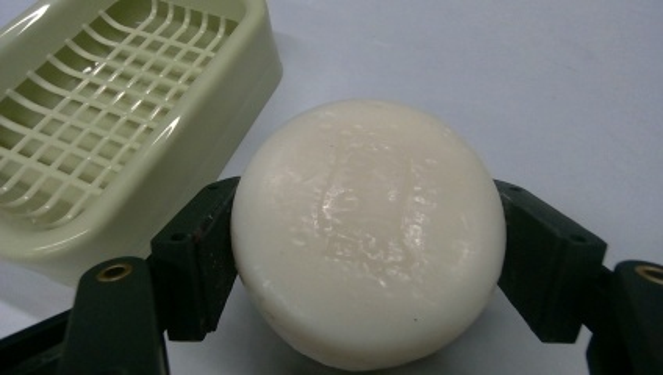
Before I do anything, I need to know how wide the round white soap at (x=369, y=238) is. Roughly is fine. 6 cm
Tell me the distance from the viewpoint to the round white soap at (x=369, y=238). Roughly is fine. 7 cm
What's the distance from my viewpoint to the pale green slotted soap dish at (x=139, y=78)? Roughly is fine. 13 cm
